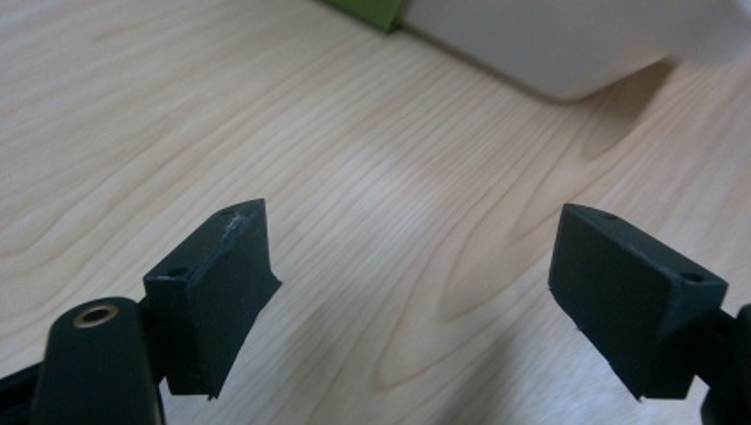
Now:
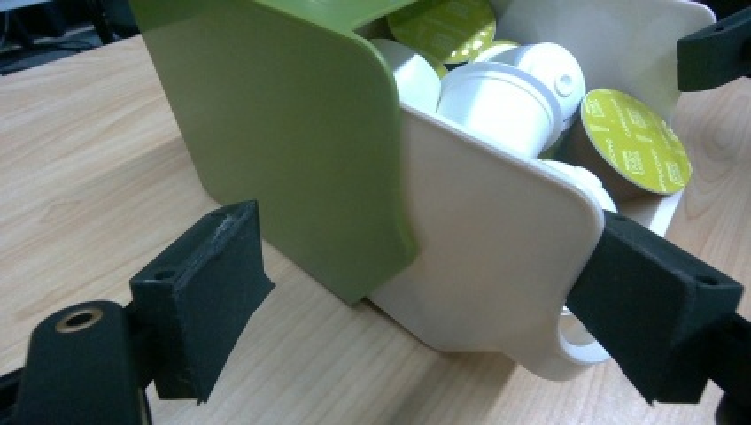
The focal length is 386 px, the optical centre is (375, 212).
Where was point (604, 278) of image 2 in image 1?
on the gripper
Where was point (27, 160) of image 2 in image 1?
out of view
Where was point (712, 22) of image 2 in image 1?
out of view
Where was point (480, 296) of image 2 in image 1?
out of view
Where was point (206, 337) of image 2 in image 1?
on the gripper
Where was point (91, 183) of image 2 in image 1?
out of view
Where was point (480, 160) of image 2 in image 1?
out of view
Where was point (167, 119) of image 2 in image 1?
out of view
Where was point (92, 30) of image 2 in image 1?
out of view
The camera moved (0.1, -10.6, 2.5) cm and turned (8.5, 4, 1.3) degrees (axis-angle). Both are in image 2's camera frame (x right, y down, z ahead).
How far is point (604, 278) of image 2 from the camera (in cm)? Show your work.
Match in image 1: it moves with the camera, so can't triangulate
Estimated depth ≈ 7.5 cm
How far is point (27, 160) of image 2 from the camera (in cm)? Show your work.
Match in image 1: out of view, so can't triangulate
Estimated depth ≈ 24.9 cm
